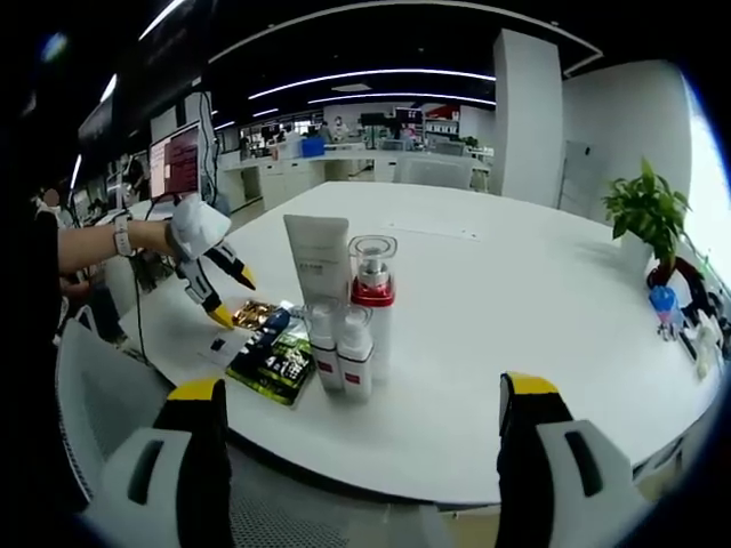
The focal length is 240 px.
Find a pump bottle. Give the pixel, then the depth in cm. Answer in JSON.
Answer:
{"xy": [372, 298], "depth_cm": 19.3}

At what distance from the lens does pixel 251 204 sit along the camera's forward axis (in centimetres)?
353.1

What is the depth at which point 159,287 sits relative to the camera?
43.7cm

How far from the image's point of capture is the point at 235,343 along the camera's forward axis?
0.309m

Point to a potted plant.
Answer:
(641, 210)

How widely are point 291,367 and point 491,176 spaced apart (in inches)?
118.13

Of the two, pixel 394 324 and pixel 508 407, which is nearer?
pixel 508 407

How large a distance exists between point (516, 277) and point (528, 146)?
2387mm

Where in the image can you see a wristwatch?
(122,236)

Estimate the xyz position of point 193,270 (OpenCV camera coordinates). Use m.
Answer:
(-0.233, -0.005, 0.272)

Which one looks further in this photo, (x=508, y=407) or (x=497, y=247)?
(x=497, y=247)

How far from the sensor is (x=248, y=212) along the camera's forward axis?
3214 mm

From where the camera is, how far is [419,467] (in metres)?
0.168

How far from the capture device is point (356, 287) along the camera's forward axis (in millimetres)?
201

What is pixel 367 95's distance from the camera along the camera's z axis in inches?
178.97

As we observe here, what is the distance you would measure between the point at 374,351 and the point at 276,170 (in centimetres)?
309.6

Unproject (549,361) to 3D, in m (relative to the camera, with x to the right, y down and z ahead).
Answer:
(0.263, 0.124, 0.247)

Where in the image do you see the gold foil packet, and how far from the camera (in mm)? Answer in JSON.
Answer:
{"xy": [254, 313], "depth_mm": 364}

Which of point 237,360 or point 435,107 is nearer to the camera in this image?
point 237,360

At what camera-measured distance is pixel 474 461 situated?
6.40 inches

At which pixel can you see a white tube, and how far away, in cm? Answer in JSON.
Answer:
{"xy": [318, 263], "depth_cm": 20.0}

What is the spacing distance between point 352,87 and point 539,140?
13.881 feet
